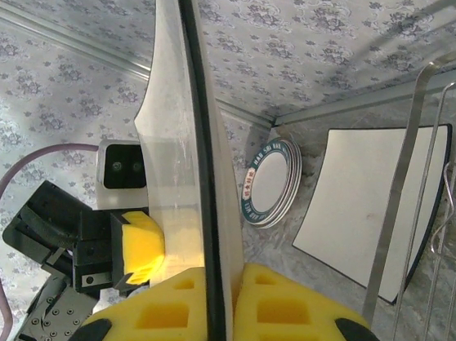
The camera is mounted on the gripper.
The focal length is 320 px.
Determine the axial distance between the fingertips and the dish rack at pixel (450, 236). 0.206 m
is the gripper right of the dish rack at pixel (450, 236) No
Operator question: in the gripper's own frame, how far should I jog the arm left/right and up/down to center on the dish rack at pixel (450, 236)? 0.250 m to the right, then 0.146 m down
